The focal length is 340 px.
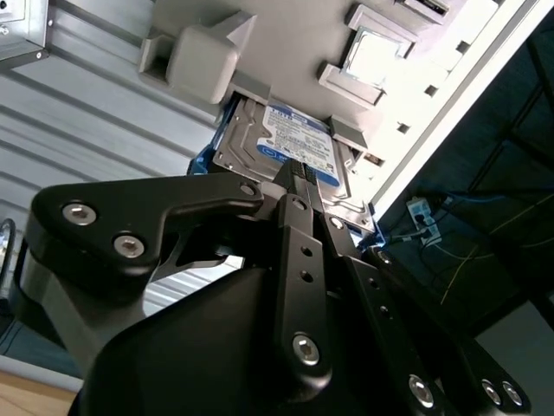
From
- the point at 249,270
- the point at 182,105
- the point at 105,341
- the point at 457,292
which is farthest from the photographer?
the point at 457,292

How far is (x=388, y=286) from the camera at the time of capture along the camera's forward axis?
108 millimetres

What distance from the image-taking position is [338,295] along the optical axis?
0.097m

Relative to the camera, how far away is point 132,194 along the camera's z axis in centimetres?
8.5

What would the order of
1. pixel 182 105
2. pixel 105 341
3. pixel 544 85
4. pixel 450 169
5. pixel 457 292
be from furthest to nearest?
pixel 457 292, pixel 450 169, pixel 544 85, pixel 182 105, pixel 105 341

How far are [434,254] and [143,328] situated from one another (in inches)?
61.17

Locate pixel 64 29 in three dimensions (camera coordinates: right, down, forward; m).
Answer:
(-0.181, -0.151, 0.289)

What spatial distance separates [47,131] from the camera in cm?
34.2

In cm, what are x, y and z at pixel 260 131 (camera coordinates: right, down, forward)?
(-1.0, -5.1, 23.3)

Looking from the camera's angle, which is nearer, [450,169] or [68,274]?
[68,274]

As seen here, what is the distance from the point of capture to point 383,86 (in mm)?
291

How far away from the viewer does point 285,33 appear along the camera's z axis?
0.278 meters

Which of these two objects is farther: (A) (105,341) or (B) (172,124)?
(B) (172,124)

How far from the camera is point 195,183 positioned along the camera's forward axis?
0.102 metres

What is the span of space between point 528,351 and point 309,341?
1827 mm

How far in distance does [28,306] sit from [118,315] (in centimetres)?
2.6

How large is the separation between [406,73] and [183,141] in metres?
0.216

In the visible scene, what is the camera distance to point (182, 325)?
0.067 meters

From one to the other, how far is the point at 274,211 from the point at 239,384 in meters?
0.067

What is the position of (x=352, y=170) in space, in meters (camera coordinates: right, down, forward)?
(0.057, -0.027, 0.253)

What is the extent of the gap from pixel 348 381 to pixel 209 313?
0.108 ft

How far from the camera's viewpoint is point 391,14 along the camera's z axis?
0.265 metres
